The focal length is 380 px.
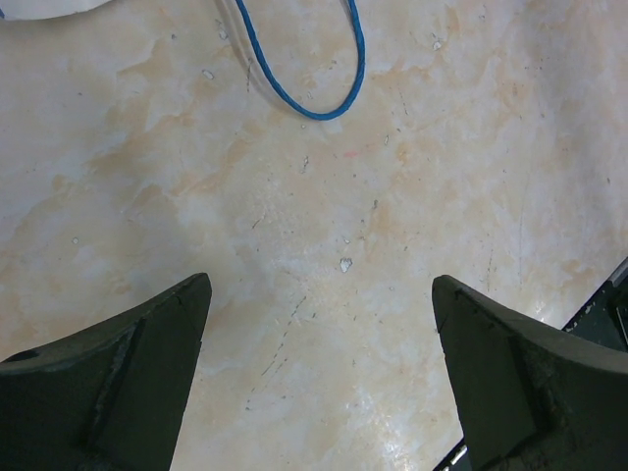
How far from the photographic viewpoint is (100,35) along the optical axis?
171 millimetres

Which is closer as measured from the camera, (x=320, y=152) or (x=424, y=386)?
(x=320, y=152)

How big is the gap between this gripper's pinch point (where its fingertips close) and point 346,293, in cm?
8.6

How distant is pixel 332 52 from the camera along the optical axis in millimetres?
228

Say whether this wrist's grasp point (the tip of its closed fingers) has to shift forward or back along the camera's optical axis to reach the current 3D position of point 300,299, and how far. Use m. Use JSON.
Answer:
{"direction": "forward", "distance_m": 0.069}

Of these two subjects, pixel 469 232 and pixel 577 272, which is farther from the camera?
pixel 577 272

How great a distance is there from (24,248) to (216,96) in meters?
0.111

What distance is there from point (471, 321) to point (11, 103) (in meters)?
0.194

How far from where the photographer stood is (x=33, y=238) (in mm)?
160

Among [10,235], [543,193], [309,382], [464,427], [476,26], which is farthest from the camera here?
[543,193]

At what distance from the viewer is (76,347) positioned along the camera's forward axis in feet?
0.262

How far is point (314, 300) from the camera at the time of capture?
0.222 metres

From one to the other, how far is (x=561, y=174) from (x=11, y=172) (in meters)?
0.390

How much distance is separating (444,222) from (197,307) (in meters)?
0.192

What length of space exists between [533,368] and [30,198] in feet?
0.621

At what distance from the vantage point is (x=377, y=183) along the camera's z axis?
0.243m

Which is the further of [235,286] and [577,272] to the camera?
[577,272]

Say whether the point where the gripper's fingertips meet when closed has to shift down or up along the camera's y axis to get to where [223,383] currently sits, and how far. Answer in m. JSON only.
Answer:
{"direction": "down", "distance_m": 0.057}

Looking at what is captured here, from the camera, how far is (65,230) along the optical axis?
0.165m

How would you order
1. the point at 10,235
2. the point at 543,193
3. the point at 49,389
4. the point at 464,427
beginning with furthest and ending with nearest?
the point at 543,193, the point at 10,235, the point at 464,427, the point at 49,389

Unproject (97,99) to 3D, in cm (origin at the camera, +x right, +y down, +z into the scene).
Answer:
(-10.0, -6.2, 17.1)

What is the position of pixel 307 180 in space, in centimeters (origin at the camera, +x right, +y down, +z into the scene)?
(-0.7, -3.2, 22.0)

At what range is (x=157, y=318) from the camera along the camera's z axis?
0.103 m

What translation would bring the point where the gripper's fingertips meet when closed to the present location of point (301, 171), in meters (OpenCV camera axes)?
(-0.011, -0.056, 0.069)

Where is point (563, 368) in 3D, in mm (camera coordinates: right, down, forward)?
(44, 24, 68)

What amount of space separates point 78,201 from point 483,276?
0.867 ft

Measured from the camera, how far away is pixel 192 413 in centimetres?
19.0
